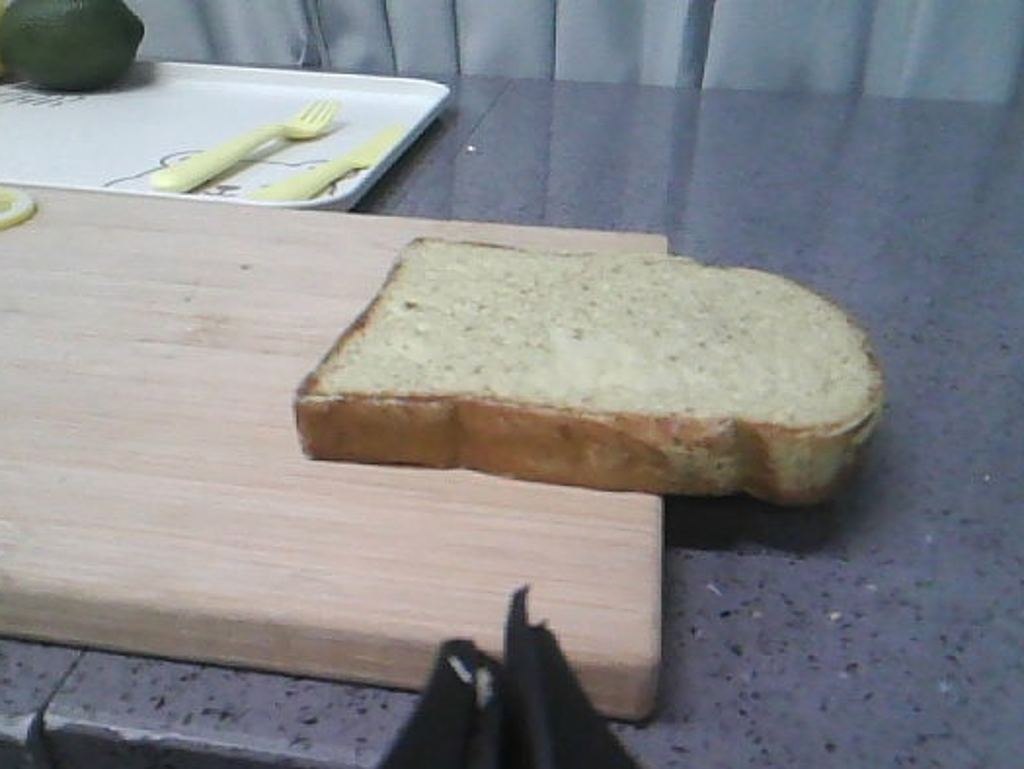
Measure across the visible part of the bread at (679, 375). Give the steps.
True size ≈ 14.1 cm
Opposite edges: (332, 348), (883, 391)
Size in the image = √((883 - 332)² + (391 - 348)²) = 553 px
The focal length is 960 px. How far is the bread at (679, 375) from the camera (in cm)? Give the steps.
Distance from the camera = focal length · true size / size in the image = 960 · 14.1 / 553 = 24.5 cm
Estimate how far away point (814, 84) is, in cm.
69.6
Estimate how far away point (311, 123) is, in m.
0.551
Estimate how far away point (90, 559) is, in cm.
20.7
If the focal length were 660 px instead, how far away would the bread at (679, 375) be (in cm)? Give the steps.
Distance from the camera = focal length · true size / size in the image = 660 · 14.1 / 553 = 16.8 cm
